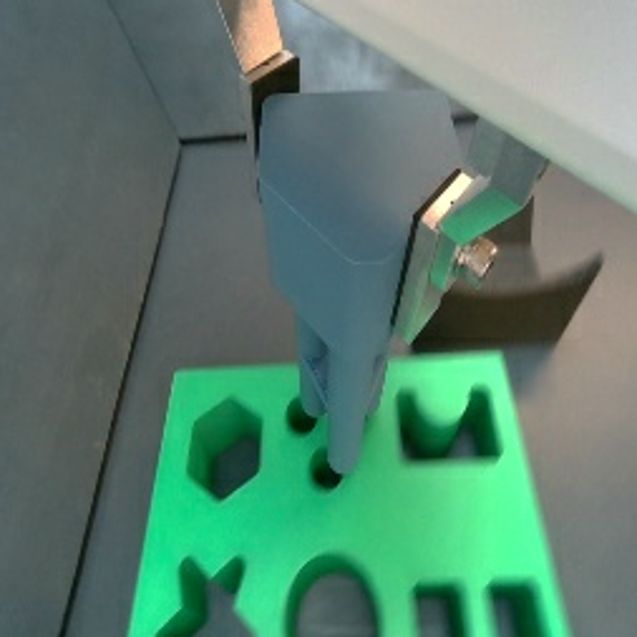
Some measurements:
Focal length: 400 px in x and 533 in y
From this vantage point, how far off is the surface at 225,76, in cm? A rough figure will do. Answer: 43 centimeters
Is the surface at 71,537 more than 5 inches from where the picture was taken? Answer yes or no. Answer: Yes
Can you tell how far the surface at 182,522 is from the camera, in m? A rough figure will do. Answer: 0.24 meters
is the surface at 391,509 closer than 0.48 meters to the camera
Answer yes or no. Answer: Yes
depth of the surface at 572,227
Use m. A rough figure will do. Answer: 0.38 meters
